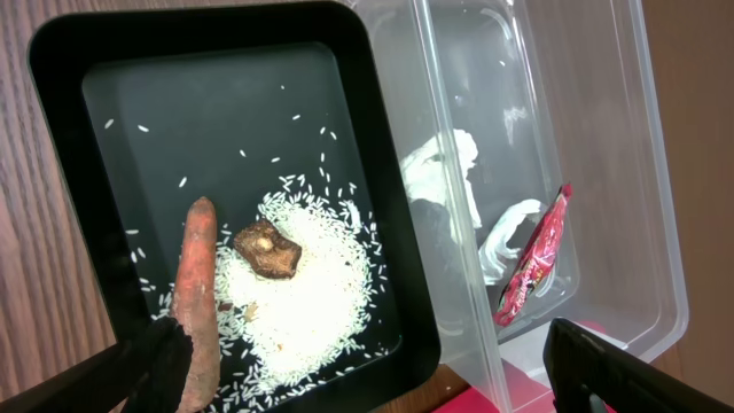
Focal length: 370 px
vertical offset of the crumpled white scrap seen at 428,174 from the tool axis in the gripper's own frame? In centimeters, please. 3.0 centimeters down
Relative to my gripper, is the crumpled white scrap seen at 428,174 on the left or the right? Right
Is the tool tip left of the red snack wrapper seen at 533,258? Yes
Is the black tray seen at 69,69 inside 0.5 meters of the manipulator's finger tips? Yes
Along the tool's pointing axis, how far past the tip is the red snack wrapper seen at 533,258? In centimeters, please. ~18.4 centimeters
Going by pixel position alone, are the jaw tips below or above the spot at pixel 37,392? Above
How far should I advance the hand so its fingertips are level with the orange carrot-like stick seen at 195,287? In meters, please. ~0.100 meters
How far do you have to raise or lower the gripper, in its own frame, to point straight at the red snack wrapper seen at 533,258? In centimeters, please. 9.9 centimeters down
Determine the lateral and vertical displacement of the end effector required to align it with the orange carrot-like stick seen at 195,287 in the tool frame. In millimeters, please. 98 millimeters to the left; 63 millimeters down
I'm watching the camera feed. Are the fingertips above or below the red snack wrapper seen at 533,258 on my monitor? Below
